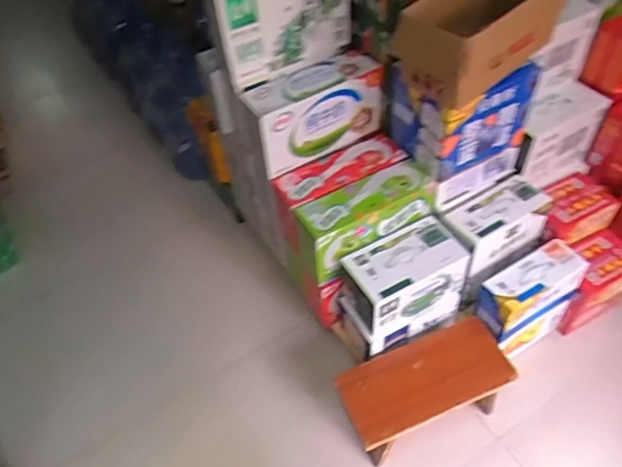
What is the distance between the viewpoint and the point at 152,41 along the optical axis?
191.8 centimetres

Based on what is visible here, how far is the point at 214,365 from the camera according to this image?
1.807 metres

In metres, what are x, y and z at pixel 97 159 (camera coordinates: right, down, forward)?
(-0.968, -0.333, 2.358)

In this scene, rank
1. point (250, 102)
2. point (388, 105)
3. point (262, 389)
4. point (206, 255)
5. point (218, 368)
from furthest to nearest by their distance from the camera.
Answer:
1. point (206, 255)
2. point (218, 368)
3. point (262, 389)
4. point (388, 105)
5. point (250, 102)

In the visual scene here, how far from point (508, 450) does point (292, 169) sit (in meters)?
0.982

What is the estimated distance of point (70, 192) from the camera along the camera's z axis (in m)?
2.202

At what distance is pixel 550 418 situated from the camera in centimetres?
149.0

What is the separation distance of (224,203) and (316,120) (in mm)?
864

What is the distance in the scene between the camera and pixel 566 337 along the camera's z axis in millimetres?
1577

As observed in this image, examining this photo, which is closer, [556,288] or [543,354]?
[556,288]

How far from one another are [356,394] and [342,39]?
3.058 ft

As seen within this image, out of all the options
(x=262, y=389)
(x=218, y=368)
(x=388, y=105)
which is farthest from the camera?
(x=218, y=368)

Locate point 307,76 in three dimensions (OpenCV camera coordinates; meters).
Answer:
(-0.009, -0.405, 1.347)

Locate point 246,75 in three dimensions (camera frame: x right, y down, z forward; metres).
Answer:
(-0.161, -0.396, 1.304)

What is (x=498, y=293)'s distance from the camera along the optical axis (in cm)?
136.0

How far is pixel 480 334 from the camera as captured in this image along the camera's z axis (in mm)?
1344

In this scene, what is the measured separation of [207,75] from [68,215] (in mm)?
1080

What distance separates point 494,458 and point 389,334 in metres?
0.460

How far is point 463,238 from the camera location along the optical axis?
138.3cm

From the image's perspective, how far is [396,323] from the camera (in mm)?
1397

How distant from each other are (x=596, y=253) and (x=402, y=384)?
71.5 centimetres

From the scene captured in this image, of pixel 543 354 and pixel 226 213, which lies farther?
pixel 226 213

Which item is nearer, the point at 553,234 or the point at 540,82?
the point at 540,82
